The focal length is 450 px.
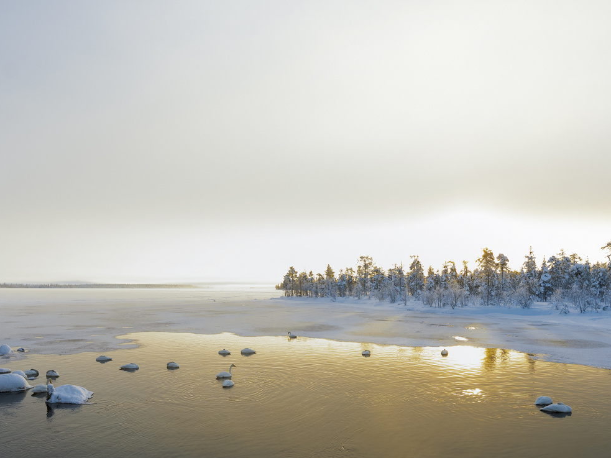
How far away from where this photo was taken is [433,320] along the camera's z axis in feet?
185

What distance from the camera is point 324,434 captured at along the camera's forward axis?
14.7m

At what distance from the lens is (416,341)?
121 ft

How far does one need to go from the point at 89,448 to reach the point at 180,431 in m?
2.91

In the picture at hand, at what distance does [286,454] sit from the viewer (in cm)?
1299

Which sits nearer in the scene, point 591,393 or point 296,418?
point 296,418

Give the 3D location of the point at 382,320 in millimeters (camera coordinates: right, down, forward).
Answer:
(9253, 11581, 55772)

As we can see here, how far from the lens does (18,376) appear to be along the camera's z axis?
19.6m

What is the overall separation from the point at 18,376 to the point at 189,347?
44.6 ft

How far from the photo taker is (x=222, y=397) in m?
18.8

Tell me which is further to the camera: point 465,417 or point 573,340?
point 573,340

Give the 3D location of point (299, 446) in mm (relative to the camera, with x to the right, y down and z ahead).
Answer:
(-243, 6820, 13652)

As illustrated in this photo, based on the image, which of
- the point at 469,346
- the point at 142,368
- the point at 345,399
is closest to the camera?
the point at 345,399

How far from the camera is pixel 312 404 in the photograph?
18.1 metres

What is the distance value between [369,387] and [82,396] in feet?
42.0

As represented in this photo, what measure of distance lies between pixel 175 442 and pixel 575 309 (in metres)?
67.4

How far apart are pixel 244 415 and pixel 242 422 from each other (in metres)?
0.88

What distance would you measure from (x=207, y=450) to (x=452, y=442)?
25.1ft

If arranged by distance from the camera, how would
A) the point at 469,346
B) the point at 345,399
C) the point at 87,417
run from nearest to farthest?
the point at 87,417
the point at 345,399
the point at 469,346

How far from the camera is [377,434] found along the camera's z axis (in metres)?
14.7

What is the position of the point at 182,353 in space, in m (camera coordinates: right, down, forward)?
(-8.47, 8.52, 29.29)

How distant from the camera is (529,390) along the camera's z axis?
68.8 ft

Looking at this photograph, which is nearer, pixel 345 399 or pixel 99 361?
pixel 345 399
